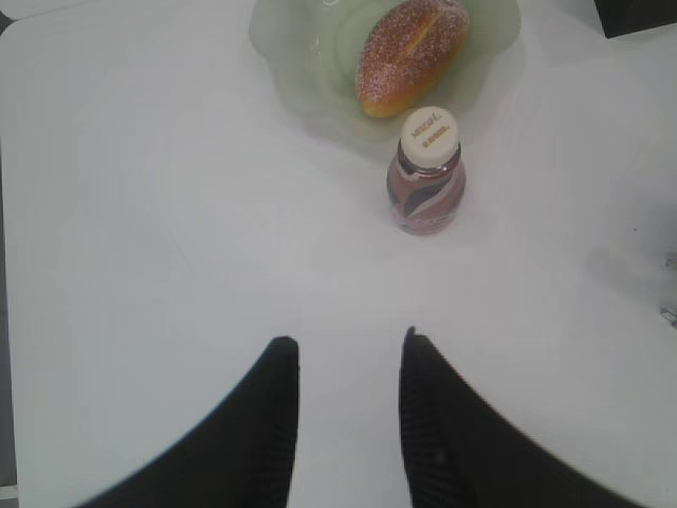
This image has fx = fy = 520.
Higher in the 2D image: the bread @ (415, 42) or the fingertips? The bread @ (415, 42)
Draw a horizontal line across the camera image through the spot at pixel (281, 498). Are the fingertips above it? Yes
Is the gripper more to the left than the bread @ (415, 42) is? Yes
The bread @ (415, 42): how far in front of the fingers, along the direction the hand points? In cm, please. Around 33.2 centimetres
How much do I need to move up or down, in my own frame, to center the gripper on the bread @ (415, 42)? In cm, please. Up 6.7 centimetres
